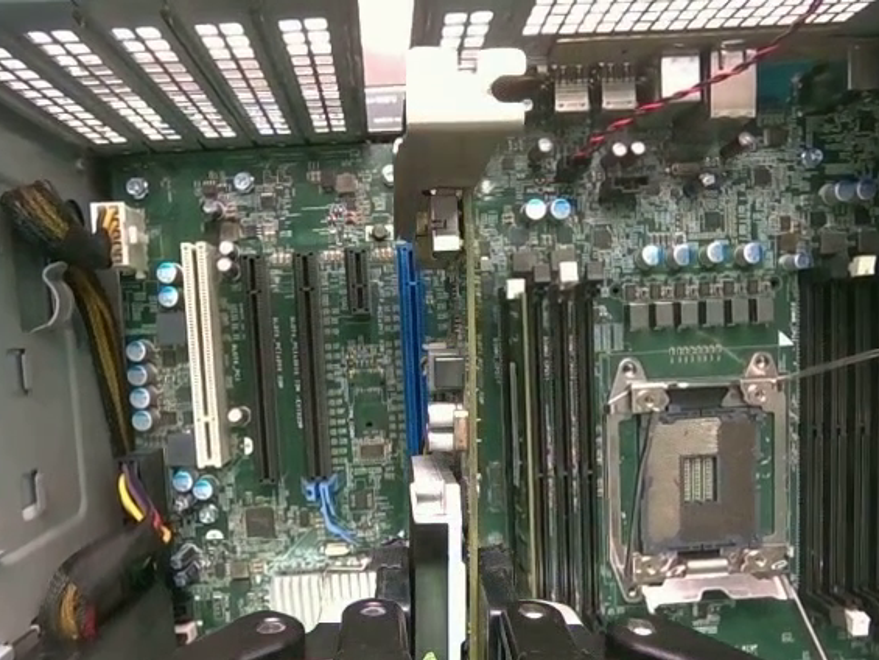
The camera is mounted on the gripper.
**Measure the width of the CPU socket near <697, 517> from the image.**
Approx. 7.8 centimeters

